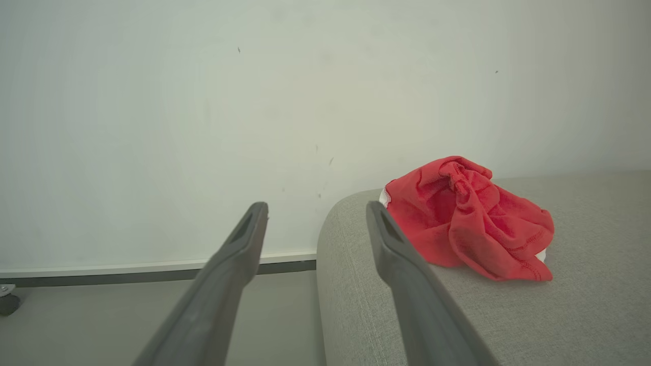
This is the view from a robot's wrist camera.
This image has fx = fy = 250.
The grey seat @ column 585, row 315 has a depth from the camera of 21 centimetres.
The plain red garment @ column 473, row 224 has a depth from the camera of 24 centimetres.
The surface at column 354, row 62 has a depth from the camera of 51 centimetres.
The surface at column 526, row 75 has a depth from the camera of 54 centimetres.
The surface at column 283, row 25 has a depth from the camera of 47 centimetres.
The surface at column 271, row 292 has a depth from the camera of 69 centimetres.
